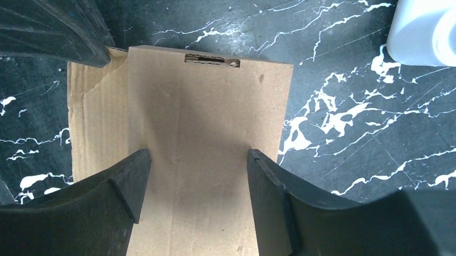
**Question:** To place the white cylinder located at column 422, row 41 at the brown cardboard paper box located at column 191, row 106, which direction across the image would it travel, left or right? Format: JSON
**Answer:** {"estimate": "left"}

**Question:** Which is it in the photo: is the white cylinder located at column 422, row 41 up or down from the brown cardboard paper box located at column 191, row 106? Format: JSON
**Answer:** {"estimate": "up"}

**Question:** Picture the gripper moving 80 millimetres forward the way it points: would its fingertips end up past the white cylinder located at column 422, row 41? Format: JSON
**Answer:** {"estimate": true}

